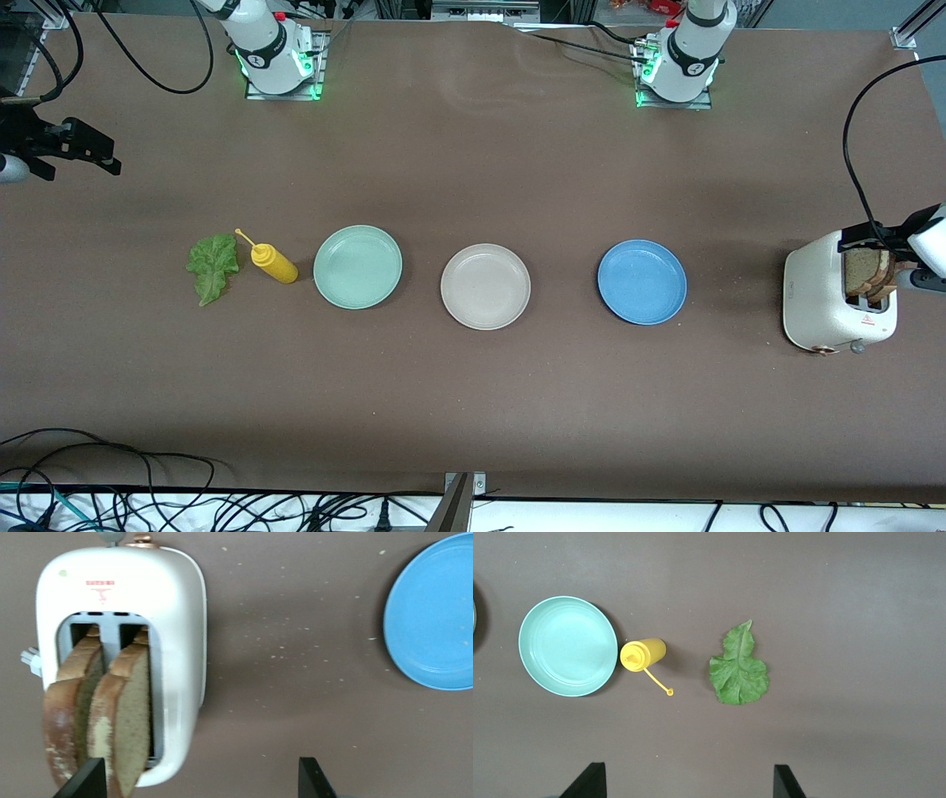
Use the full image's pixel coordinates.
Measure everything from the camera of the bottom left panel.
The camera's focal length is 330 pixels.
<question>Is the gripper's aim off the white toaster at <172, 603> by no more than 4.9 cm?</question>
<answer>No</answer>
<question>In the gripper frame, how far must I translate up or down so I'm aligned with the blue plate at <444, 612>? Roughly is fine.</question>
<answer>Roughly 8 cm up.</answer>
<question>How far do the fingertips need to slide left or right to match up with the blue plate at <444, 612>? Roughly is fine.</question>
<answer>29 cm to the right to line up with the blue plate at <444, 612>.</answer>
